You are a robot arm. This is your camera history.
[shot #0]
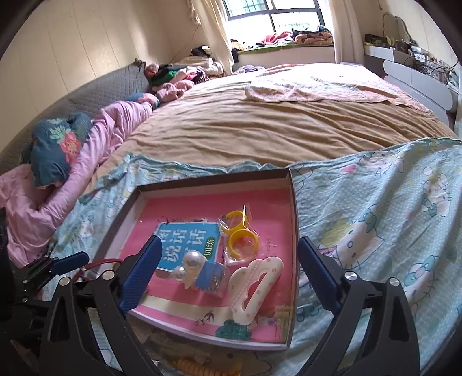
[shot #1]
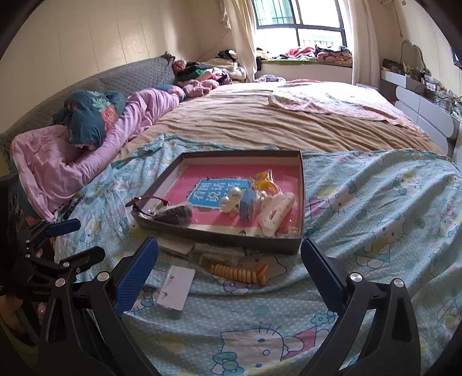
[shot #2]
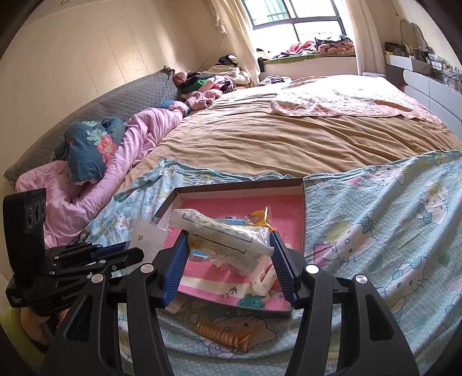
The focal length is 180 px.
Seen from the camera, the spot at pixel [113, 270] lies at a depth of 13.5 centimetres.
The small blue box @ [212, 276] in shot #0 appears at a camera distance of 15.6 centimetres.
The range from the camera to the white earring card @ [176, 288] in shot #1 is 20.2 centimetres.
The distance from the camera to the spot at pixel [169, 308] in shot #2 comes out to 20.7 centimetres.
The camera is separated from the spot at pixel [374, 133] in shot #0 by 29.3 centimetres.
